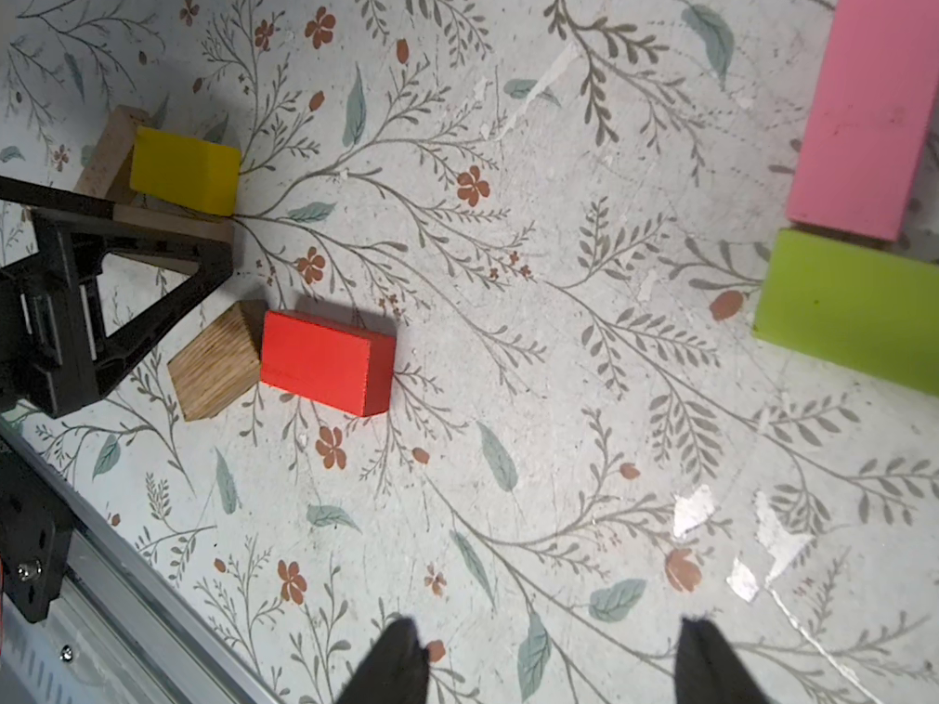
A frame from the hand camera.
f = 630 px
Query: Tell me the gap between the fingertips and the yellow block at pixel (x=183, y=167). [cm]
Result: 28.0 cm
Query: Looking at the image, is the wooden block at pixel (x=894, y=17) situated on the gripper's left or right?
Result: right
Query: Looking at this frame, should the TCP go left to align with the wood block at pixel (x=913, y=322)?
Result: no
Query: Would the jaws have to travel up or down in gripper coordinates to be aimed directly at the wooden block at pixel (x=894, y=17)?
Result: up
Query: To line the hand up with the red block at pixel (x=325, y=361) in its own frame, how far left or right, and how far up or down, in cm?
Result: left: 9.3 cm and down: 4.4 cm
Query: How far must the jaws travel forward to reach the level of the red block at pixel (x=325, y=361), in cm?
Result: 14.9 cm
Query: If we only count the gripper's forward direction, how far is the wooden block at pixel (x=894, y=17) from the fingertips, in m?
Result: 0.111 m
